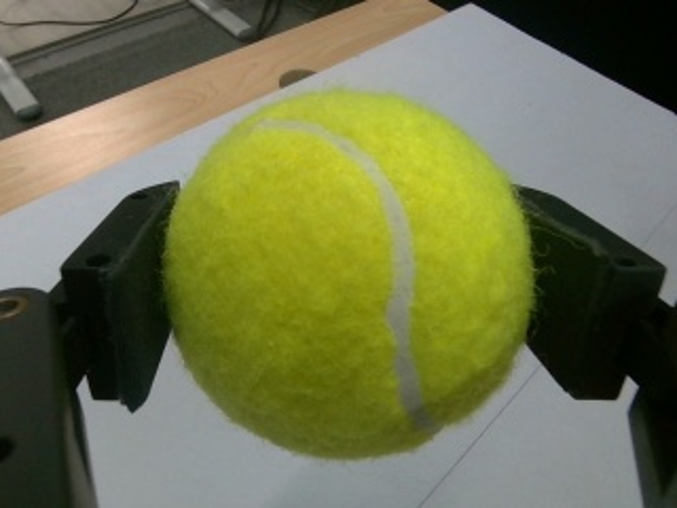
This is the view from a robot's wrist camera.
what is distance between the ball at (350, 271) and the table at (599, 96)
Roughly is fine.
As the crow flies, the ball at (350, 271) to the table at (599, 96) is 20 inches.
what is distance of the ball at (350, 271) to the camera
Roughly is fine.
The ball at (350, 271) appears at a camera distance of 3 inches.
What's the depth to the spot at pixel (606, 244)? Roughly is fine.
Relative to the camera, the spot at pixel (606, 244) sits at a depth of 3 inches.
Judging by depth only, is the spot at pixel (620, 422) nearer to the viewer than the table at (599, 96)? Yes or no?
Yes.
